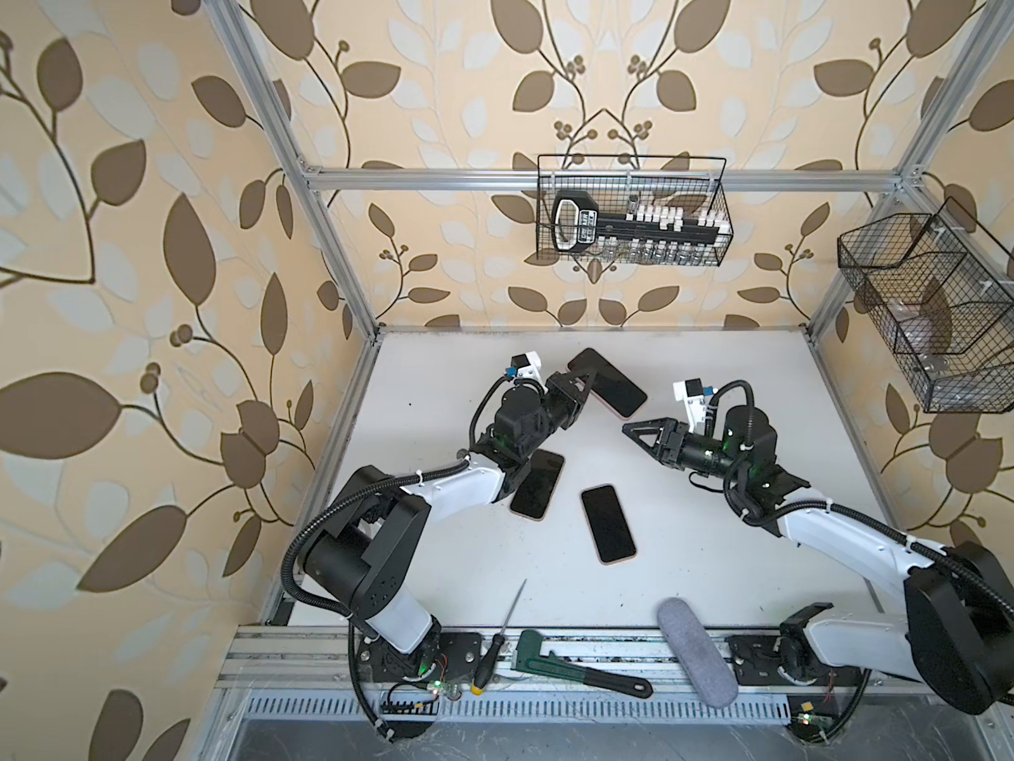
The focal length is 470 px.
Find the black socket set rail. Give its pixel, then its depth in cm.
(578, 224), 85.2 cm
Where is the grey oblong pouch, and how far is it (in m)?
(693, 644), 0.733 m
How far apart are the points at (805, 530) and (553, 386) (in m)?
0.401
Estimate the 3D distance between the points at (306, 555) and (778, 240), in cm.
107.3
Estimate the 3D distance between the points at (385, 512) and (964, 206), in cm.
100.2
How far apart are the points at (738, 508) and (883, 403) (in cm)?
58.0
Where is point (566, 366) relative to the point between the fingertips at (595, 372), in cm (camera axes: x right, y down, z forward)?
-5.1, -1.1, -0.8
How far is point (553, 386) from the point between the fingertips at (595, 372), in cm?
10.9
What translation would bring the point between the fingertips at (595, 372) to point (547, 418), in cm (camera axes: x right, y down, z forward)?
-8.2, 7.3, -9.0
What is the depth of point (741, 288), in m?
1.169
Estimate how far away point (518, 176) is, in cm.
92.0
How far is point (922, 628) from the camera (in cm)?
43.7
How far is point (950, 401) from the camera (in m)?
0.669
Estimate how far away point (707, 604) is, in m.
0.800
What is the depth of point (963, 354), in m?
0.757
